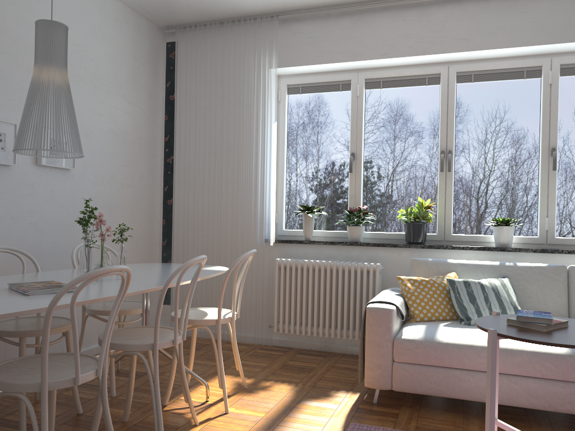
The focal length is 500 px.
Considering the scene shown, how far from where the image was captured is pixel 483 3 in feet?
12.6

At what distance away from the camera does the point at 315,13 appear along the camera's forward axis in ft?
13.8

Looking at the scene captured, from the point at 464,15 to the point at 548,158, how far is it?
1.29 metres

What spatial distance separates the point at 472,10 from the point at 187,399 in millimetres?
3463

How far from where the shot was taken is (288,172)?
182 inches

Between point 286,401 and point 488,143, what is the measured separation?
2.60m

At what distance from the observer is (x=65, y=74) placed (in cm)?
225

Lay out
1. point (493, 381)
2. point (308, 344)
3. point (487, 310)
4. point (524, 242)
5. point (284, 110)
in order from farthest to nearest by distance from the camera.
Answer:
point (284, 110)
point (308, 344)
point (524, 242)
point (487, 310)
point (493, 381)

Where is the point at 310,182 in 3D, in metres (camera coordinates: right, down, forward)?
(0.21, -0.38, 4.55)

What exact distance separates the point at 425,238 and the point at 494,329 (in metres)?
2.03

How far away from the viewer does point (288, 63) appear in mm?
4359

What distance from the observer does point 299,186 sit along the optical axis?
4.59m

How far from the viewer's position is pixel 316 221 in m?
4.54

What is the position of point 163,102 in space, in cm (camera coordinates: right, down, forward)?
(-119, -117, 478)

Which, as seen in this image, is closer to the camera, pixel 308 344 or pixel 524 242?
pixel 524 242

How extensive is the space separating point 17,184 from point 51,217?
36 cm

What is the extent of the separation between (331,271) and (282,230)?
2.49ft

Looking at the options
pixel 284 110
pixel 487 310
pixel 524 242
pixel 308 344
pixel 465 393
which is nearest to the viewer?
pixel 465 393

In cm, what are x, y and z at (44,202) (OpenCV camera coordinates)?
(-169, -15, 347)

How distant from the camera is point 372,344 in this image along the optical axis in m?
2.97

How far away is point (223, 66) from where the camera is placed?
4.50 metres

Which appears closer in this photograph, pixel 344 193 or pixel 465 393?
pixel 465 393

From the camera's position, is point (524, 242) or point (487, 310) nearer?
point (487, 310)
